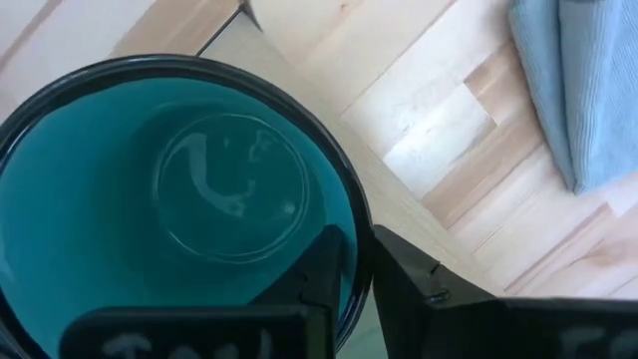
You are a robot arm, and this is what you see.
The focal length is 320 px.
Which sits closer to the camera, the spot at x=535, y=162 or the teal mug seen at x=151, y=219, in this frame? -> teal mug seen at x=151, y=219
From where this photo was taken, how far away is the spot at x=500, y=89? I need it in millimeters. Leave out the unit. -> 232
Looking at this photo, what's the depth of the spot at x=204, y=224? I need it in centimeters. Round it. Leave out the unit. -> 17
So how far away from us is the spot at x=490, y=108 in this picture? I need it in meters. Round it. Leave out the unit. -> 0.23
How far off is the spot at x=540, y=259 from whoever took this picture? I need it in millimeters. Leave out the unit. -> 265
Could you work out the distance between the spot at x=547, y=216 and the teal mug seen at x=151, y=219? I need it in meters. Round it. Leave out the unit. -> 0.28
